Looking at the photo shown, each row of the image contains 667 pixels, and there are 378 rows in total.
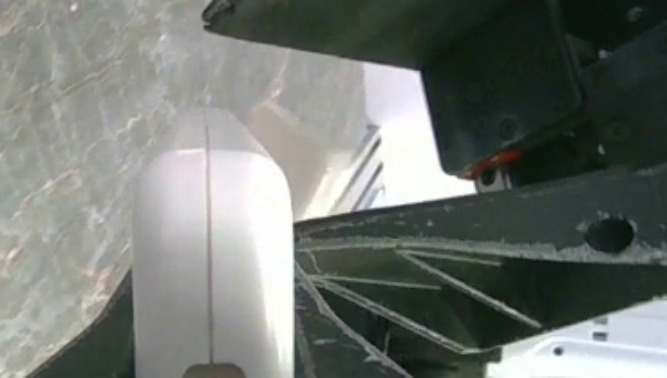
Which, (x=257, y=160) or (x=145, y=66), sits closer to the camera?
(x=257, y=160)

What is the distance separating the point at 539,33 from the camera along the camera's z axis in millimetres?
215

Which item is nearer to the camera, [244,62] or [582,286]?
[582,286]

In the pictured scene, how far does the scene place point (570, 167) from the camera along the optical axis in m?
0.223

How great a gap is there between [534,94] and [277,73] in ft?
1.191

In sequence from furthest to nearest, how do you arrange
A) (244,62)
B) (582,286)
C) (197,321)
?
1. (244,62)
2. (582,286)
3. (197,321)

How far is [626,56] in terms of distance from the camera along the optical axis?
0.644 feet

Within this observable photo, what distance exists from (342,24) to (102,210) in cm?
18.2

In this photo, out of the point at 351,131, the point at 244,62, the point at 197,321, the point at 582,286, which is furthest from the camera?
the point at 351,131

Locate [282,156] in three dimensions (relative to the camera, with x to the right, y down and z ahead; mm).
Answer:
(-39, -24, 578)

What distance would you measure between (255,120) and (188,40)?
0.109 metres

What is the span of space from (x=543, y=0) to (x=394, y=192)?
673mm

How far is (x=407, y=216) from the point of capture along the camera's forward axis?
17.4cm

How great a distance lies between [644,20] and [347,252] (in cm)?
10.3

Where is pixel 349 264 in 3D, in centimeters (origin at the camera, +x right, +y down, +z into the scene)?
(0.3, 1.8, 18.4)

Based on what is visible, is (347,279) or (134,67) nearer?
(347,279)

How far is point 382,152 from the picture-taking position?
2.851 ft

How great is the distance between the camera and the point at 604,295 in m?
0.188

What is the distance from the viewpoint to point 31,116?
297 millimetres

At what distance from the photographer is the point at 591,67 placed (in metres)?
0.203

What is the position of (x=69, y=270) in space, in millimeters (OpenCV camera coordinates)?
(-114, 35, 328)

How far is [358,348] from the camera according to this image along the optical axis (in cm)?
9.9

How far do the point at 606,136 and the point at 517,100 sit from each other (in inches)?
1.09
